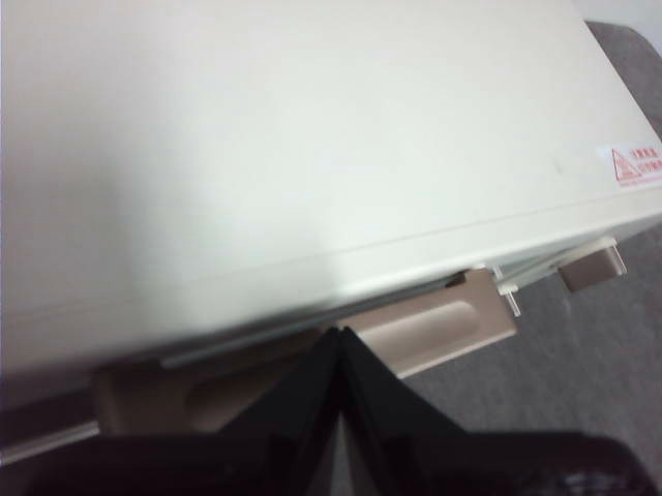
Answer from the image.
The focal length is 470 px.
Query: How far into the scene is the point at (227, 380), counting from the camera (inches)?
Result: 4.9 in
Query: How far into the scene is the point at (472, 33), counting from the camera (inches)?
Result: 8.1 in
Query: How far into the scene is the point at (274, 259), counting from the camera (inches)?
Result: 5.0 in
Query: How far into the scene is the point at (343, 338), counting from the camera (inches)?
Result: 4.8 in
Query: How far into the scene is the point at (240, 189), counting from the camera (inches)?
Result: 5.2 in
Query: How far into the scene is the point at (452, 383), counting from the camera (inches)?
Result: 14.8 in
